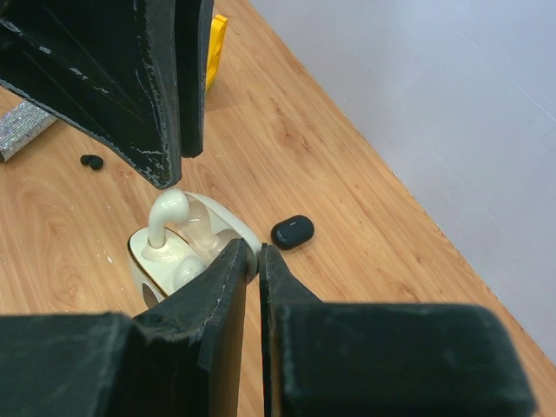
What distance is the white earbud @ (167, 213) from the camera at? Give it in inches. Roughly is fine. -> 6 inches.
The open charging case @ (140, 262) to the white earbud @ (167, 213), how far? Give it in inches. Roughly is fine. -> 1 inch.
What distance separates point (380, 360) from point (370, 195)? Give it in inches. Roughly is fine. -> 24 inches.
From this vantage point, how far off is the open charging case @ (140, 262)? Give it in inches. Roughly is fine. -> 6 inches.
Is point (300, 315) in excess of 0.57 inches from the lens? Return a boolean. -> True
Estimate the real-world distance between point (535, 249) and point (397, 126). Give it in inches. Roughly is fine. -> 11 inches.
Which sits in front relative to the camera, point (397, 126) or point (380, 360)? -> Point (380, 360).
